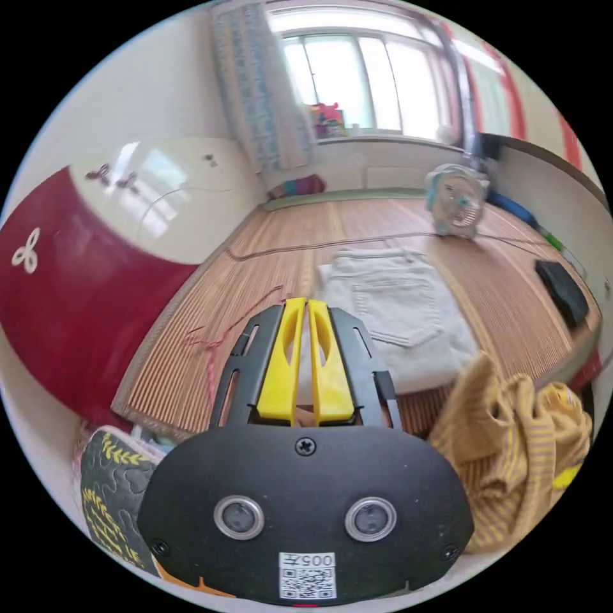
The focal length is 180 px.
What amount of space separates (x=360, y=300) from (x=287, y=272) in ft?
1.323

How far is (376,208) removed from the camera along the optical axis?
3.682 ft

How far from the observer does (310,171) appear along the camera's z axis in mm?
1513

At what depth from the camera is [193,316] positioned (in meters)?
0.577

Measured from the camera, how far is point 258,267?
78.1cm

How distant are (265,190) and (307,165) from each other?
0.510m

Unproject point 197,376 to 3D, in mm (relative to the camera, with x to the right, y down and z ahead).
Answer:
(-316, 188, 431)

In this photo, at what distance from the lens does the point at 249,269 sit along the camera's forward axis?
0.783 metres

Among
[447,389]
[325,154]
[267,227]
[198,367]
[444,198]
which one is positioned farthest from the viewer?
[325,154]

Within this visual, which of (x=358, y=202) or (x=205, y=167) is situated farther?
(x=358, y=202)

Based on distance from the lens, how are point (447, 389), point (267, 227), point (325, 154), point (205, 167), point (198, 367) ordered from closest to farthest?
point (447, 389) → point (198, 367) → point (205, 167) → point (267, 227) → point (325, 154)

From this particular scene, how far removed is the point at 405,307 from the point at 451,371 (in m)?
0.157

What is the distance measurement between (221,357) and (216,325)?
0.138 m

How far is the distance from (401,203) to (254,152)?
143.3 cm

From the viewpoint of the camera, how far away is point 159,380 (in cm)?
39.6

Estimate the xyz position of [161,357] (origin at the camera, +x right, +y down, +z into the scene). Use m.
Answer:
(-0.463, 0.150, 0.436)

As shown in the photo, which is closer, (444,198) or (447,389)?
(447,389)

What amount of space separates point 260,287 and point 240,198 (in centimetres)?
91.2

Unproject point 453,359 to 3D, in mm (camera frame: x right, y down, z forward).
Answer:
(255, 88, 251)

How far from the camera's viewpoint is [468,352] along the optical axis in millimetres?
252

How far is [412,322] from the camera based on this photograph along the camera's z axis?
0.313 m

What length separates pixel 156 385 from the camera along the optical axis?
378 millimetres

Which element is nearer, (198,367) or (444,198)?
(198,367)
